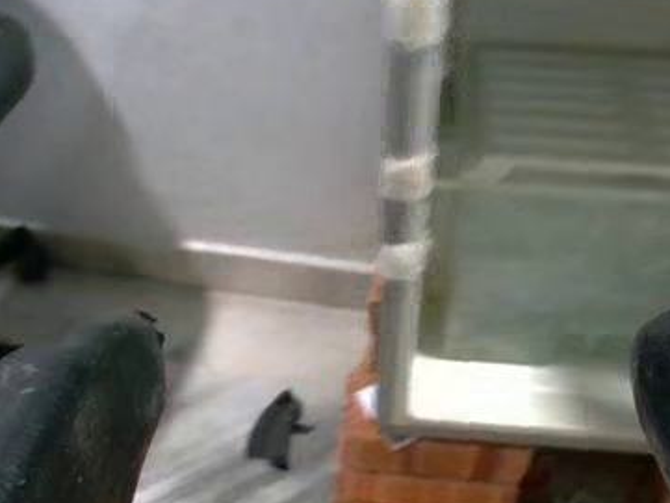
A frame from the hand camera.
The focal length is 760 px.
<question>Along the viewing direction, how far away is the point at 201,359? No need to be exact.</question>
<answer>114 cm</answer>
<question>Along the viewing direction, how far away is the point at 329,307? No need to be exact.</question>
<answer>123 cm</answer>
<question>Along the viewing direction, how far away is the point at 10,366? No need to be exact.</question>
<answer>8 cm</answer>
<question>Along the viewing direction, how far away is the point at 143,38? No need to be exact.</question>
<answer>105 cm</answer>
